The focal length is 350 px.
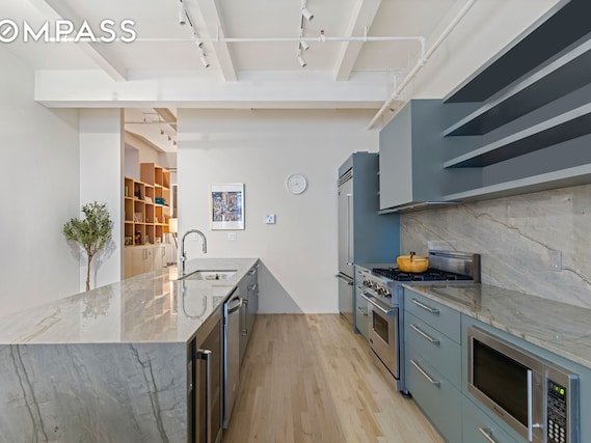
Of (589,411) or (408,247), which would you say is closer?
(589,411)

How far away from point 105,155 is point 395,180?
4.33 m

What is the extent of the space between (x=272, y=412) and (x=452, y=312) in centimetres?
139

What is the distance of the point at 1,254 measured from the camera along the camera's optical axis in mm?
3812

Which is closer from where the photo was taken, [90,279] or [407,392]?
[407,392]

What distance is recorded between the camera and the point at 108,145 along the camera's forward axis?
523 centimetres

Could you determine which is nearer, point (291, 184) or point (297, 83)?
point (297, 83)

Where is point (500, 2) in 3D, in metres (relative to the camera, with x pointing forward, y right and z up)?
(2.54, 1.44, 1.54)

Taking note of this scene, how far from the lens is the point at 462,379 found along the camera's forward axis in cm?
182

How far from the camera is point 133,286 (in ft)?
7.64

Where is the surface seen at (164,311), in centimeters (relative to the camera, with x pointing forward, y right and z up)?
(161, -61, -42)

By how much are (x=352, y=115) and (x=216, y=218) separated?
2572 mm

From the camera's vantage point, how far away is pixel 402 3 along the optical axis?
3072 mm

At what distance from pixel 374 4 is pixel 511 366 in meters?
2.77

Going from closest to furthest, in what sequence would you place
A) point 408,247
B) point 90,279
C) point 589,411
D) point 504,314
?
point 589,411 < point 504,314 < point 408,247 < point 90,279

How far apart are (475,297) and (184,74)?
12.9 ft

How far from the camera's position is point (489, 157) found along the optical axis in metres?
2.41

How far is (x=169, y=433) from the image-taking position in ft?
3.93

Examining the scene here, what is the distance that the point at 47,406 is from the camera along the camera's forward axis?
1.16m

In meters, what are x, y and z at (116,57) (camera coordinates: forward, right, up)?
(3.88, -2.01, 1.84)

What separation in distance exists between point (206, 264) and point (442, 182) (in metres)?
2.70

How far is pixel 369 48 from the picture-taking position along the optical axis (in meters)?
3.82

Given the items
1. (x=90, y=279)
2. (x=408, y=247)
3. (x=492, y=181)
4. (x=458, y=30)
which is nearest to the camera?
(x=492, y=181)
